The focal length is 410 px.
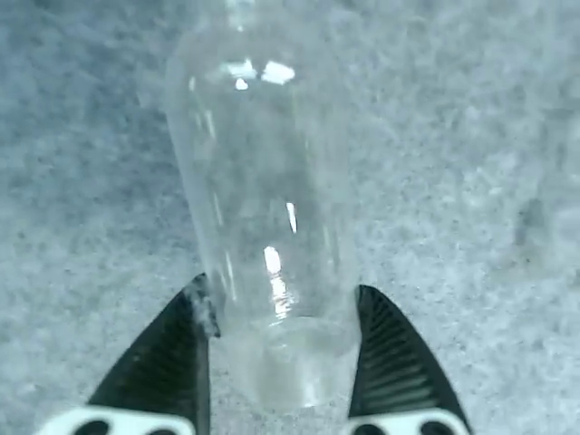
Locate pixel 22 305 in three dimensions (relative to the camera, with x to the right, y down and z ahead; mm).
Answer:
(-93, 29, 136)

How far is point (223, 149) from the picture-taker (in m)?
0.109

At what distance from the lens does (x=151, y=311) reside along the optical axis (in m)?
0.139

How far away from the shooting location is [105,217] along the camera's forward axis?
4.98 inches

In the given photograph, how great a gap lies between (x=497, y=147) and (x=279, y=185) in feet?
0.218

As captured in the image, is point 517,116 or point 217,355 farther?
point 217,355

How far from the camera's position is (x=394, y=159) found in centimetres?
12.3

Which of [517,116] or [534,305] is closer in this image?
[517,116]

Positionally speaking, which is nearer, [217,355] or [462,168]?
[462,168]

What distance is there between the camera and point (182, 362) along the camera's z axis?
0.090m

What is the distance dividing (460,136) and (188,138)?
0.258ft

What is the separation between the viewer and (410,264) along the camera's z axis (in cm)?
13.6

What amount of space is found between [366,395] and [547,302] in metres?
0.093

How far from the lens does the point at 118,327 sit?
0.461 ft

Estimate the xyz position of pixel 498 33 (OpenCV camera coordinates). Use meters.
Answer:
(0.054, -0.050, 0.111)

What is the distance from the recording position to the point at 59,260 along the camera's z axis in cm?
13.1

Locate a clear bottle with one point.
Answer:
(263, 209)

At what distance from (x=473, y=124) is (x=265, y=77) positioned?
0.062m
